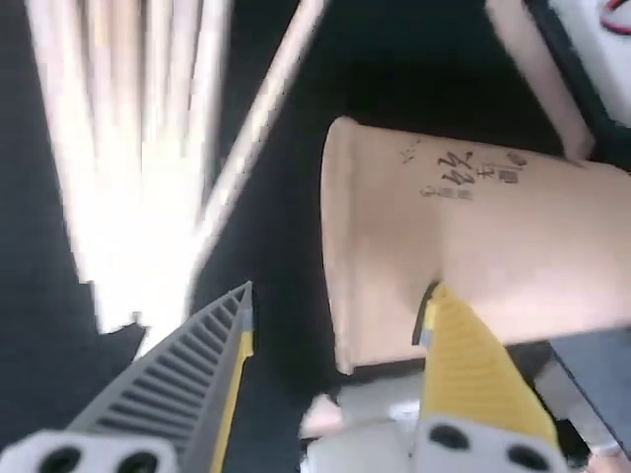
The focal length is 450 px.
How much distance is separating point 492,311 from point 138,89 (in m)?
0.130

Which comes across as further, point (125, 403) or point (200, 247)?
point (200, 247)

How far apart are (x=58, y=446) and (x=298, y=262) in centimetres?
11.6

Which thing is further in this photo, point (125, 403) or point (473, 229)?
point (473, 229)

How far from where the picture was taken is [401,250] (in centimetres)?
12.7

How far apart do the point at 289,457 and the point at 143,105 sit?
19.1 cm

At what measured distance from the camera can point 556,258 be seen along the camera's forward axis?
0.472ft

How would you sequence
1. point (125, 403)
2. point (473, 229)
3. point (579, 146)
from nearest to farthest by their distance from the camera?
point (125, 403), point (473, 229), point (579, 146)

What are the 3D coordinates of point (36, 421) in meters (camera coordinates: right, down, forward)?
(-0.129, 0.092, 0.217)

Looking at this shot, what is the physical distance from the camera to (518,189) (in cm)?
14.2

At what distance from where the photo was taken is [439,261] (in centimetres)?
12.9

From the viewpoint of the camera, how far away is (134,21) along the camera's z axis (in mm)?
132

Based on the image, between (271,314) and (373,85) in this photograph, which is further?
(271,314)

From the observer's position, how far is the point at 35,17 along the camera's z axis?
131 mm

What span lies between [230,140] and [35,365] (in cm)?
13.8

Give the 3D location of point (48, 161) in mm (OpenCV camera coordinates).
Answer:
(-87, -24, 154)

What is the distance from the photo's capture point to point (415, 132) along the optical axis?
15.5 centimetres

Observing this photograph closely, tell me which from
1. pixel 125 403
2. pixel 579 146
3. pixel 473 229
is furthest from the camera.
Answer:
pixel 579 146

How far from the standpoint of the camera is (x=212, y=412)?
0.296 ft

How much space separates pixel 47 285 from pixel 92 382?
55 millimetres

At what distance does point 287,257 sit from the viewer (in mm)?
177

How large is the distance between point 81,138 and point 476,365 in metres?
0.137

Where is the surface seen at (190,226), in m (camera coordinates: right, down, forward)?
(-0.042, -0.002, 0.167)
